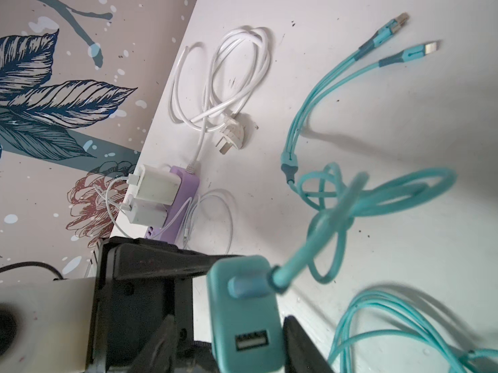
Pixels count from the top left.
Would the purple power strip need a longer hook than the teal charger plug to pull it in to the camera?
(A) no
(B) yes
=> (B)
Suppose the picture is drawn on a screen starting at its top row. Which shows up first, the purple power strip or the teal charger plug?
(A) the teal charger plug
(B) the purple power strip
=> (B)
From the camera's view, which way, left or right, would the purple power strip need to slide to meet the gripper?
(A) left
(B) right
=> (B)
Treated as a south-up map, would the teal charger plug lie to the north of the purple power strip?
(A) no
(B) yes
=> (B)
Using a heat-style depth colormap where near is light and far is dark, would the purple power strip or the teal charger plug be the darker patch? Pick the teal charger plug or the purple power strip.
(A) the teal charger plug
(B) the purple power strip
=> (B)
